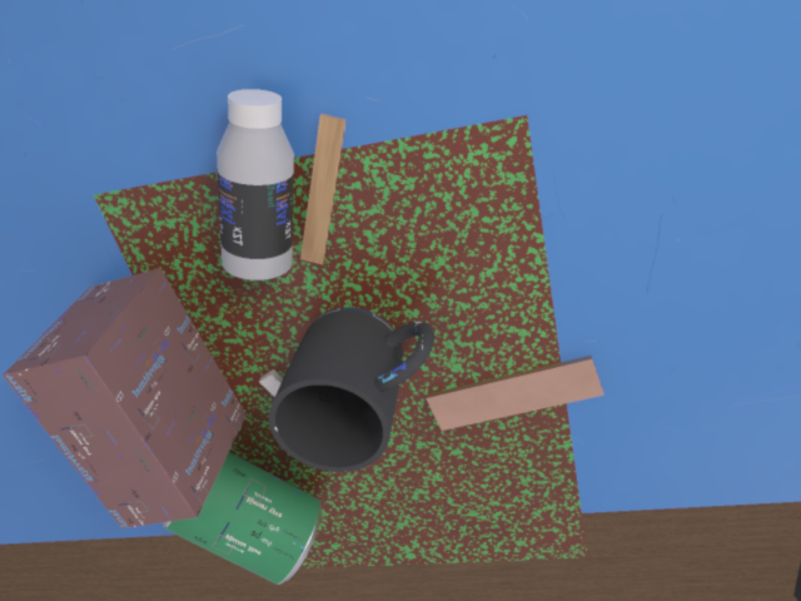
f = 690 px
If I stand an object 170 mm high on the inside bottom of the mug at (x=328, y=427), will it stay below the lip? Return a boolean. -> False
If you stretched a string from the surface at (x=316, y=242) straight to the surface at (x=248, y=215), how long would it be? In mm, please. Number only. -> 63
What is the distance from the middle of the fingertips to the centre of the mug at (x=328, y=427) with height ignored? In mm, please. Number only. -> 235
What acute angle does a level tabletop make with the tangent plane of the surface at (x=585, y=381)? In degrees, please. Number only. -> 0
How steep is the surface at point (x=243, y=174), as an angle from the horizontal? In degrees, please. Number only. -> 1
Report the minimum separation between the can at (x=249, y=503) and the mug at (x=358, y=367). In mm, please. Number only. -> 98
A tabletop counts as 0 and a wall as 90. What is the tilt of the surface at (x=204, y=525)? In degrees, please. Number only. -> 18
